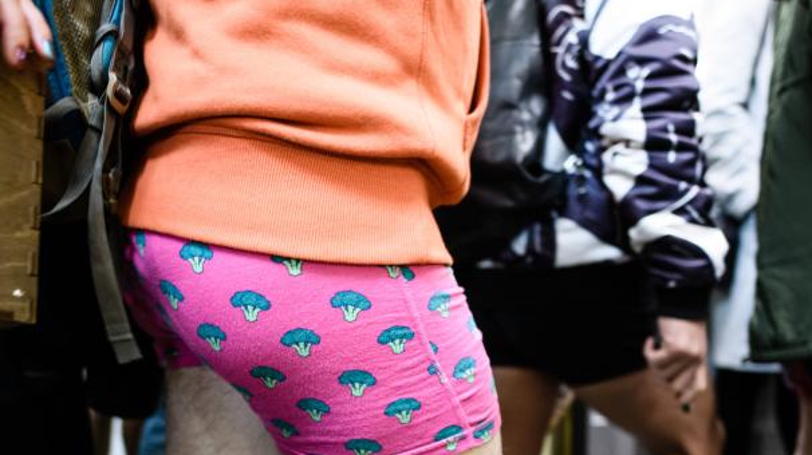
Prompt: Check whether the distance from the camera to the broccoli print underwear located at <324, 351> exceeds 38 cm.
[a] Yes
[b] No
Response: a

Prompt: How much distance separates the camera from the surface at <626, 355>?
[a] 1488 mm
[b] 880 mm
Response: a

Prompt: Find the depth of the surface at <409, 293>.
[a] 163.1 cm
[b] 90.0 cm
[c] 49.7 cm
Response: b

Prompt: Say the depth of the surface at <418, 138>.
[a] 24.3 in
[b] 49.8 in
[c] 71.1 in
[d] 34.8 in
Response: d

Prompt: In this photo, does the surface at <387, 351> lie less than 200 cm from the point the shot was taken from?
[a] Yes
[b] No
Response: a

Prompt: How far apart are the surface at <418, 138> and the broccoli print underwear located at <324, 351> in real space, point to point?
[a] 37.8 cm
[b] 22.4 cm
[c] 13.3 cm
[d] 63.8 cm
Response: b

